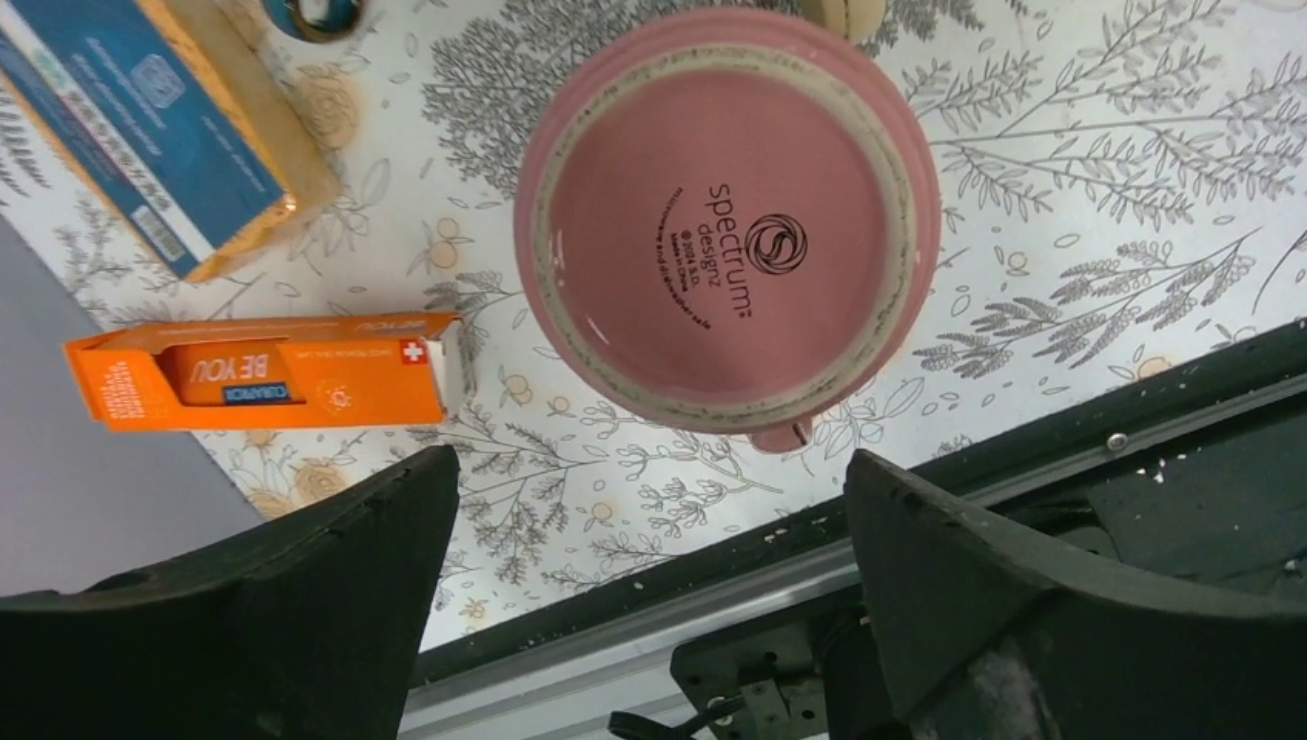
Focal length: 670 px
Does the pink mug appear to the left or to the right of the orange box at (356, 370) in the frame?
right

Up or down in the image: which way must the pink mug move to reach the orange box at (356, 370)?
down

Does sliding the pink mug across to the orange box at (356, 370) bring it closer to the camera or take it farther from the camera?
farther

Does the orange box at (356, 370) span less than 0.057 m in width?
Yep

